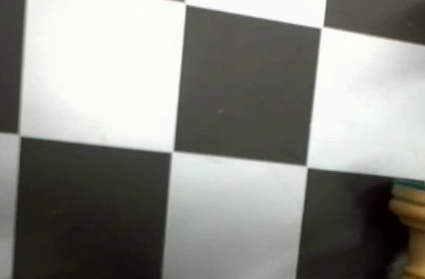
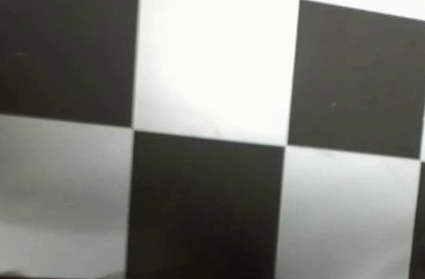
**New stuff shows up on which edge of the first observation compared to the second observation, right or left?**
right

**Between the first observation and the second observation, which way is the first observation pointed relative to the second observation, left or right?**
right

